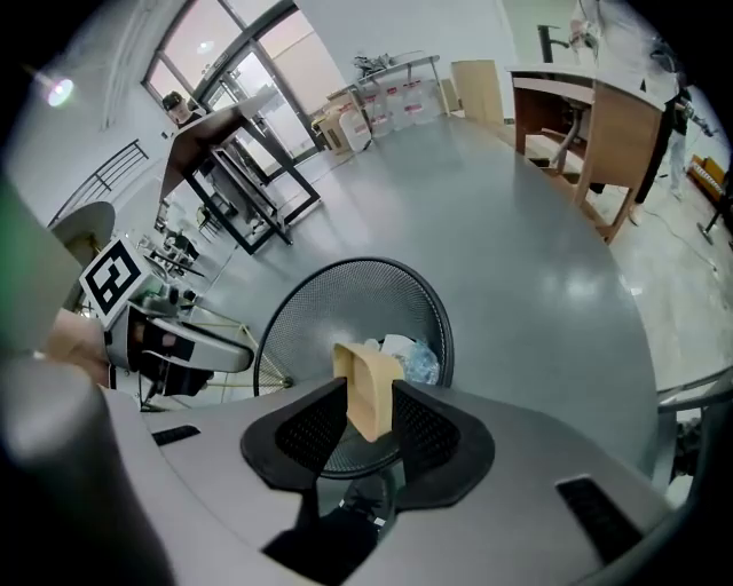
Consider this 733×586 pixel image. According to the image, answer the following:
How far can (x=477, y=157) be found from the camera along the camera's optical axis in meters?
0.71

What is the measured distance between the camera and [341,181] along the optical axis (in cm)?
117.9

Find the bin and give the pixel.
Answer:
[344, 298]

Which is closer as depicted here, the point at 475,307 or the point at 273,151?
the point at 475,307

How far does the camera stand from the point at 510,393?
261mm

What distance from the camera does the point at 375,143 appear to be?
5.126 feet

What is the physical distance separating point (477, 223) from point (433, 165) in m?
0.59

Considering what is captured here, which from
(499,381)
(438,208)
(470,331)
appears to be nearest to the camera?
(499,381)

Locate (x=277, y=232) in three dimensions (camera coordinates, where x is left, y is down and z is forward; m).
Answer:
(0.499, -0.352, 0.867)

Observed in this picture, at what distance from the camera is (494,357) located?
0.31m

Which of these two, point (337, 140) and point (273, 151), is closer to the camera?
point (273, 151)

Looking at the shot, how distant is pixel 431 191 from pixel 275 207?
1220mm

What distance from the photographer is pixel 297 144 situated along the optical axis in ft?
8.21

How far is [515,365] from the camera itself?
0.914 feet

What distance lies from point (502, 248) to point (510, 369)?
328 mm

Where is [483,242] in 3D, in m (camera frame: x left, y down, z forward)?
(-0.345, -0.163, 0.452)

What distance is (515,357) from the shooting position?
0.938ft

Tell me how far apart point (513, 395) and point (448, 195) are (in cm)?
71.8
